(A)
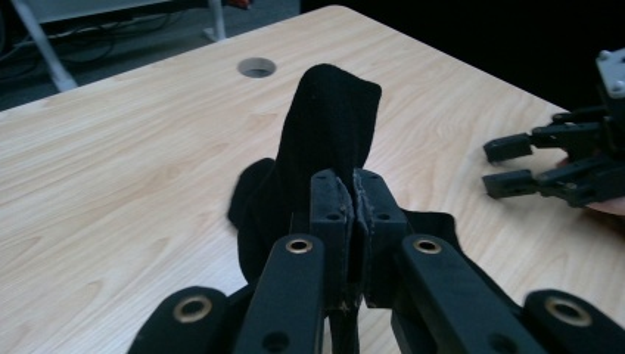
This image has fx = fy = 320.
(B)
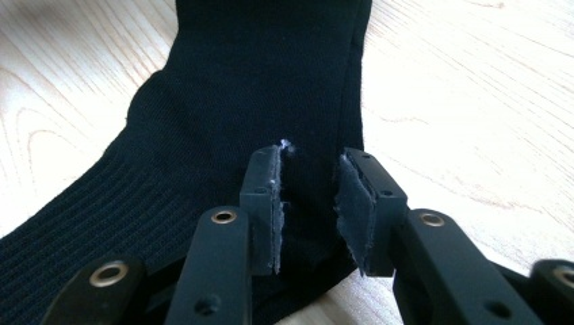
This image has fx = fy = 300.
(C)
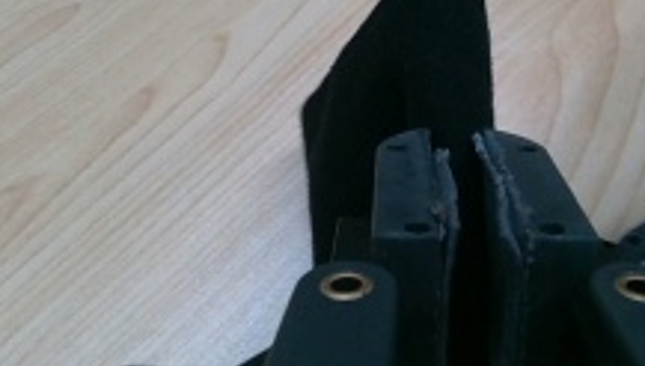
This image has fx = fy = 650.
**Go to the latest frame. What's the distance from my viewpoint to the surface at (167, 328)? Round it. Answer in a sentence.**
The range from the camera to the surface at (167, 328) is 7 in.

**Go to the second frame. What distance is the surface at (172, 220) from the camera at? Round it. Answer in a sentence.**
Looking through the camera, the surface at (172, 220) is about 4 in away.

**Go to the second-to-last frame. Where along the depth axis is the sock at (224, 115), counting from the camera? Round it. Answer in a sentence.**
From the look of it, the sock at (224, 115) is 4 in from the camera.

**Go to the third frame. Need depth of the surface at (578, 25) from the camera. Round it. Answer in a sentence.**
The camera's distance to the surface at (578, 25) comes out to 9 in.

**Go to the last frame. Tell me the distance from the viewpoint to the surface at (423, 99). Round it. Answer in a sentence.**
The estimated depth of the surface at (423, 99) from the camera is 4 in.

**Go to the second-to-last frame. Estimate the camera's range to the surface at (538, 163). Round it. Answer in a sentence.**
From the look of it, the surface at (538, 163) is 5 in from the camera.

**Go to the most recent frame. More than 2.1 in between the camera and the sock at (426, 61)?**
yes

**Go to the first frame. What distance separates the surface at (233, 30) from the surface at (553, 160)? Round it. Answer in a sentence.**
Taking depth into account, the surface at (233, 30) and the surface at (553, 160) are 69 in apart.

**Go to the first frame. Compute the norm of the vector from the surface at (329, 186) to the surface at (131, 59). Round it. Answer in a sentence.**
The surface at (329, 186) and the surface at (131, 59) sit about 68 in from each other.

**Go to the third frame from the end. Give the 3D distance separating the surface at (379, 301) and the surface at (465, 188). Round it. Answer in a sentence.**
A string stretched from the surface at (379, 301) to the surface at (465, 188) would measure 10 in.

